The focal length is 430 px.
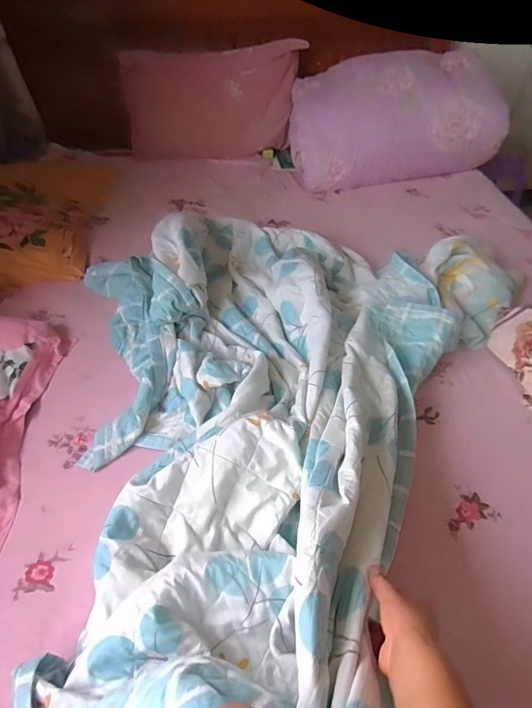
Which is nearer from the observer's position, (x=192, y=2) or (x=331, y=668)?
(x=331, y=668)

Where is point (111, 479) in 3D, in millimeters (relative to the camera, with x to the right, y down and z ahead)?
(-286, 232, 794)

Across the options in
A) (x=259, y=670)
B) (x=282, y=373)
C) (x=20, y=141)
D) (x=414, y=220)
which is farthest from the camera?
(x=20, y=141)

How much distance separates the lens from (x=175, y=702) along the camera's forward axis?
1.234 feet

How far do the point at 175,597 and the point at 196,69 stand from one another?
1.669m

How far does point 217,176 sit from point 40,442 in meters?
1.169

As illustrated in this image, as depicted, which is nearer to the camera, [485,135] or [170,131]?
[485,135]

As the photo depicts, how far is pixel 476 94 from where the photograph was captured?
1.309m

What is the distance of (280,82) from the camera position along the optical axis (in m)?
1.576

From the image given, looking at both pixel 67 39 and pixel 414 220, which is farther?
pixel 67 39

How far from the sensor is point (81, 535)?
2.394 feet

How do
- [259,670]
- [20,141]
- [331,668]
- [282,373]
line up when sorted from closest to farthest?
[331,668] → [259,670] → [282,373] → [20,141]

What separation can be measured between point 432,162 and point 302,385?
1036mm

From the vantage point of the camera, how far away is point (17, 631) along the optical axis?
63.0cm

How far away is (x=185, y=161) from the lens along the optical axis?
168.4 cm

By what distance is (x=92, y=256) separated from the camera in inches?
48.78

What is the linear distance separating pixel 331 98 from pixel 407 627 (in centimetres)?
143.8

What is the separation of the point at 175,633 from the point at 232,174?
1486mm

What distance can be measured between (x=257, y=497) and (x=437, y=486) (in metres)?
0.342

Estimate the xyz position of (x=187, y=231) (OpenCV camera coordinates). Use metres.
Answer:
(-0.192, -0.299, 1.052)

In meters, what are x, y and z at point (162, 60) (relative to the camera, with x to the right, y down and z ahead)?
(-0.366, -1.039, 1.523)

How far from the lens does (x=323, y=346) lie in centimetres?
88.8

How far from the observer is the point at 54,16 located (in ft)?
5.233
